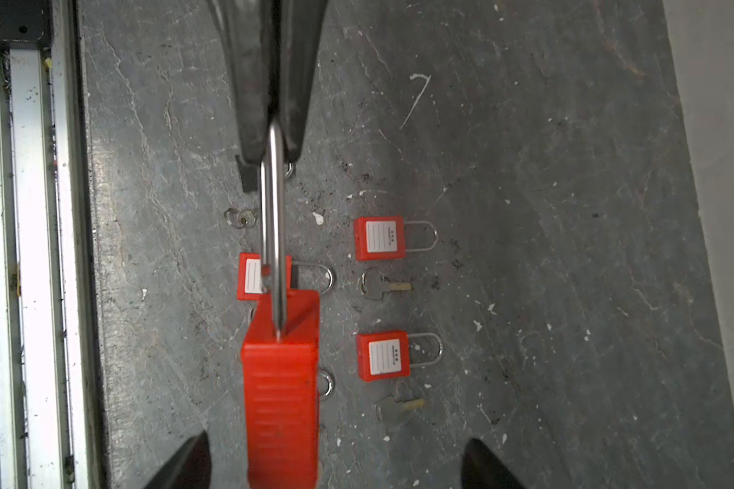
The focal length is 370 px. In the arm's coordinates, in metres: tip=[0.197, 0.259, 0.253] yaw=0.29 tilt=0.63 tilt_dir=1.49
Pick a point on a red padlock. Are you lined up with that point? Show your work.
Red padlock: at (281, 362)
Where the gripper would land if lowered straight down: (323, 440)
Gap right in the picture: about -0.013 m
Gap up in the picture: about 0.022 m
Picture right, in the arm's axes = (cos(yaw), sin(yaw)) = (cos(0.29), sin(0.29)) = (0.958, 0.286)
Picture up, in the arm's axes = (-sin(yaw), cos(yaw)) = (-0.286, 0.958)
Move = gap right * picture right + gap up * picture up = -0.013 * (0.958, 0.286) + 0.022 * (-0.286, 0.958) = (-0.019, 0.017) m
New position = tip + move = (0.197, 0.259) + (-0.019, 0.017) = (0.178, 0.276) m
Distance to move = sqrt((-0.019)^2 + 0.017^2) = 0.025 m
Lined up (within 0.02 m)? 0.025 >= 0.02, so no
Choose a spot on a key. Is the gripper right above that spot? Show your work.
Key: at (375, 285)
Where the gripper would land if lowered straight down: (323, 440)
Gap right in the picture: about 0.108 m
Gap up in the picture: about 0.043 m
Picture right, in the arm's axes = (cos(yaw), sin(yaw)) = (cos(0.29), sin(0.29)) = (0.958, 0.286)
Picture up, in the arm's axes = (-sin(yaw), cos(yaw)) = (-0.286, 0.958)
Move = gap right * picture right + gap up * picture up = 0.108 * (0.958, 0.286) + 0.043 * (-0.286, 0.958) = (0.091, 0.072) m
New position = tip + move = (0.197, 0.259) + (0.091, 0.072) = (0.288, 0.331) m
Distance to move = sqrt(0.091^2 + 0.072^2) = 0.116 m
Lined up (within 0.02 m)? 0.116 >= 0.02, so no
